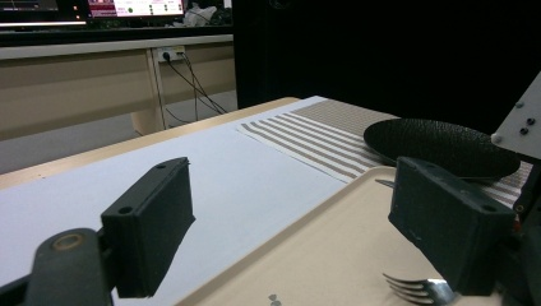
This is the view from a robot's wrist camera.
How far is the spot at (211, 131) located from the tray at (319, 249), in mm? Tell me briefly.
The straight-line distance between the spot at (211, 131) and the tray at (319, 249) is 330 millimetres.
How far is the spot at (86, 37) located from the spot at (271, 203), in mm? Tell me briefly.
The straight-line distance between the spot at (86, 37) and the spot at (271, 203) is 1211 millimetres.
How far is the spot at (193, 184) located from the spot at (253, 260), in mm? Tell me briefly.
The straight-line distance between the spot at (193, 184) and the spot at (253, 260) is 158 millimetres.
How far is the spot at (172, 281) located from the spot at (382, 107), in mm? Tell me briefly.
The straight-line distance between the spot at (172, 281) and the spot at (382, 107) is 796 millimetres.
what is distance of the tray at (319, 249) to the camera
Measure in mm. Tell me briefly.
Looking through the camera, the tray at (319, 249) is about 263 millimetres away.
